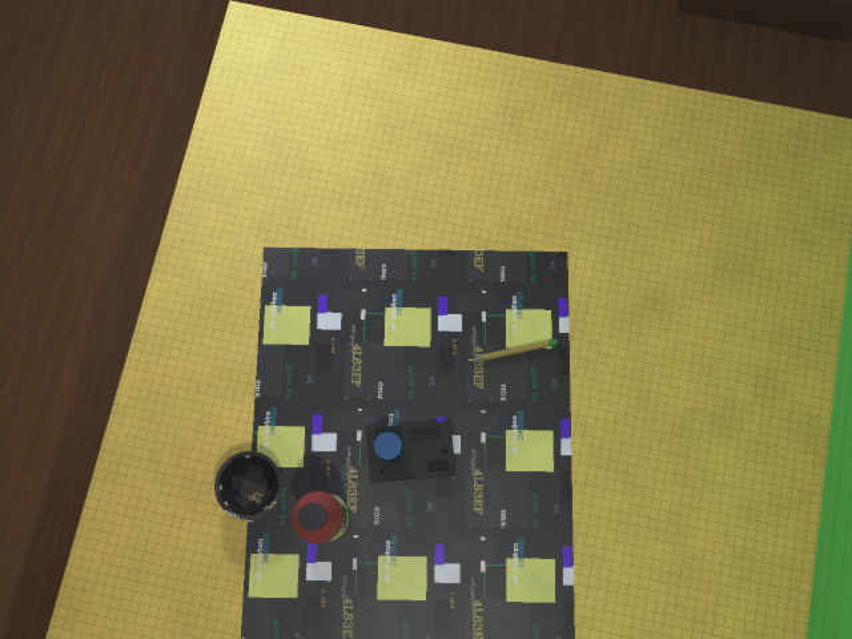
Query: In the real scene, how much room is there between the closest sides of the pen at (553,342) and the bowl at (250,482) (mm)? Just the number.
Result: 272
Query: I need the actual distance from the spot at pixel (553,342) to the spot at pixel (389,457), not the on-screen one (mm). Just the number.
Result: 258
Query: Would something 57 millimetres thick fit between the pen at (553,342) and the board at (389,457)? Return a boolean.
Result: True
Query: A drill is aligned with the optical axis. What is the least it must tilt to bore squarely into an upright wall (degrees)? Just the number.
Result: 77
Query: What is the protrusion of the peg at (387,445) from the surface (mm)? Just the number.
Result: 42
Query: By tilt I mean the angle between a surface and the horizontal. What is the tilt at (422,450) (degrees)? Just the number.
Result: 0
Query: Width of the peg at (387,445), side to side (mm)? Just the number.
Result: 33
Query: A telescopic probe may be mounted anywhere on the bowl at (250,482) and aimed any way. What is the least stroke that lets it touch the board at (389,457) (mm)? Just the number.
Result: 106
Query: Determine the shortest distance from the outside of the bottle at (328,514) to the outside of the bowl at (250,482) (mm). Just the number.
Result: 31
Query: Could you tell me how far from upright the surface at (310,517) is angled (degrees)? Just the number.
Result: 90
